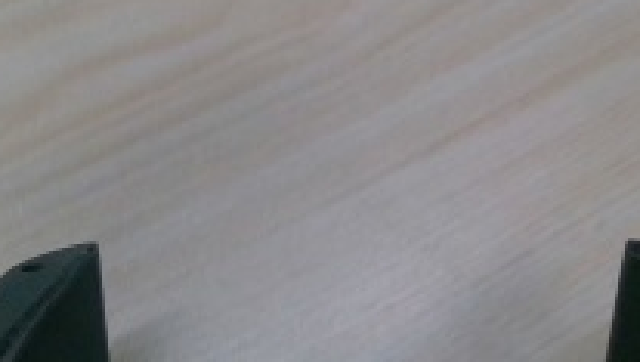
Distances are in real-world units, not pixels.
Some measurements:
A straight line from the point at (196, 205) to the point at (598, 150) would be 82 mm long.
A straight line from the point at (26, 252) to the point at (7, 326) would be 52 mm long.
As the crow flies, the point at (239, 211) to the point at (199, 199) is 8 mm.
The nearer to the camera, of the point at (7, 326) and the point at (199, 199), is the point at (7, 326).
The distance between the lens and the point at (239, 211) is 125 mm.
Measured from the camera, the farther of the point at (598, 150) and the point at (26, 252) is the point at (598, 150).
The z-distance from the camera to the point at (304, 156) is 133 mm.
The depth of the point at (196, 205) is 125 mm.
